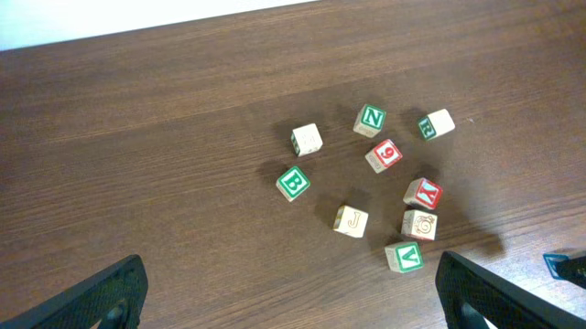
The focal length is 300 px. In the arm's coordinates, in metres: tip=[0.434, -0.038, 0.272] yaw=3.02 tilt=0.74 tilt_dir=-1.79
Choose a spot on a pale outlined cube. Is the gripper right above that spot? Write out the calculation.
Pale outlined cube: at (351, 217)
Where the gripper would land: (272, 253)
Error right in the image ≈ 0.094 m
Error up in the image ≈ 0.043 m
Image right, in the arm's axes = (cos(yaw), sin(yaw)) = (cos(3.02), sin(3.02)) = (-0.993, 0.121)
Image up, in the arm's axes = (-sin(yaw), cos(yaw)) = (-0.121, -0.993)
Move = error right × image right + error up × image up = 0.094 × (-0.993, 0.121) + 0.043 × (-0.121, -0.993) = (-0.099, -0.031) m
Goal = tip + move = (0.434, -0.038) + (-0.099, -0.031) = (0.335, -0.069) m
Length of the move = √((-0.099)² + (-0.031)²) = 0.104 m
Lined up (within 0.02 m)? 0.104 ≥ 0.02, so no
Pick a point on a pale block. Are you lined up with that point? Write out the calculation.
Pale block: at (419, 222)
Where the gripper would land: (272, 253)
Error right in the image ≈ 0.181 m
Error up in the image ≈ 0.038 m
Image right, in the arm's axes = (cos(yaw), sin(yaw)) = (cos(3.02), sin(3.02)) = (-0.993, 0.121)
Image up, in the arm's axes = (-sin(yaw), cos(yaw)) = (-0.121, -0.993)
Move = error right × image right + error up × image up = 0.181 × (-0.993, 0.121) + 0.038 × (-0.121, -0.993) = (-0.184, -0.016) m
Goal = tip + move = (0.434, -0.038) + (-0.184, -0.016) = (0.250, -0.054) m
Length of the move = √((-0.184)² + (-0.016)²) = 0.185 m
Lined up (within 0.02 m)? 0.185 ≥ 0.02, so no
